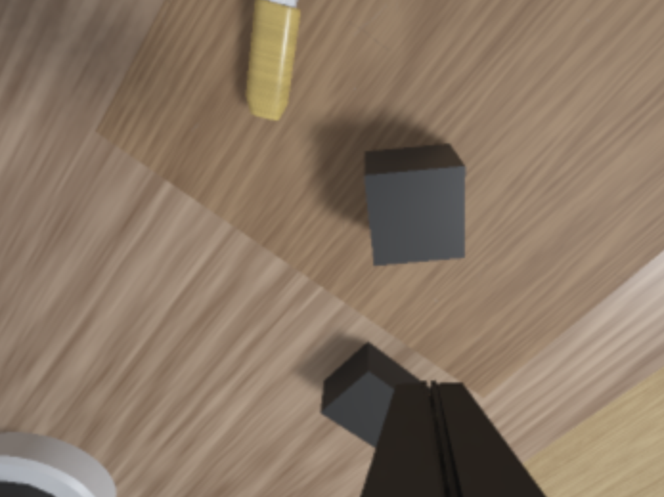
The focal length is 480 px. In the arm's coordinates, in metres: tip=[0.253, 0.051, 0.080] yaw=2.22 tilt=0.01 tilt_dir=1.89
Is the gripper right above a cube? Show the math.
Cube: at (416, 203)
Where the gripper would land: (398, 224)
Gap right in the picture ≈ 0.006 m
Gap up in the picture ≈ 0.008 m
Picture right, in the arm's axes = (cos(yaw), sin(yaw)) = (cos(2.22), sin(2.22)) = (-0.605, 0.797)
Picture up, in the arm's axes = (-sin(yaw), cos(yaw)) = (-0.797, -0.605)
Move = gap right × picture right + gap up × picture up = 0.006 × (-0.605, 0.797) + 0.008 × (-0.797, -0.605) = (-0.010, 0.000) m
Target = tip + move = (0.253, 0.051) + (-0.010, 0.000) = (0.243, 0.051) m
Length of the move = √((-0.010)² + 0.000²) = 0.010 m
Lined up (within 0.02 m)? 0.010 < 0.02, so yes
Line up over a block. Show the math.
Block: at (364, 392)
Where the gripper would land: (398, 224)
Gap right in the picture ≈ -0.017 m
Gap up in the picture ≈ -0.093 m
Picture right, in the arm's axes = (cos(yaw), sin(yaw)) = (cos(2.22), sin(2.22)) = (-0.605, 0.797)
Picture up, in the arm's axes = (-sin(yaw), cos(yaw)) = (-0.797, -0.605)
Move = gap right × picture right + gap up × picture up = -0.017 × (-0.605, 0.797) + (-0.093) × (-0.797, -0.605) = (0.084, 0.043) m
Target = tip + move = (0.253, 0.051) + (0.084, 0.043) = (0.337, 0.094) m
Length of the move = √(0.084² + 0.043²) = 0.094 m
Lined up before moving (within 0.02 m)? 0.094 ≥ 0.02, so no
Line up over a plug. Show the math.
Plug: at (274, 35)
Where the gripper would land: (398, 224)
Gap right in the picture ≈ -0.043 m
Gap up in the picture ≈ 0.063 m
Picture right, in the arm's axes = (cos(yaw), sin(yaw)) = (cos(2.22), sin(2.22)) = (-0.605, 0.797)
Picture up, in the arm's axes = (-sin(yaw), cos(yaw)) = (-0.797, -0.605)
Move = gap right × picture right + gap up × picture up = -0.043 × (-0.605, 0.797) + 0.063 × (-0.797, -0.605) = (-0.024, -0.072) m
Target = tip + move = (0.253, 0.051) + (-0.024, -0.072) = (0.229, -0.021) m
Length of the move = √((-0.024)² + (-0.072)²) = 0.076 m
Lined up before moving (within 0.02 m)? 0.076 ≥ 0.02, so no
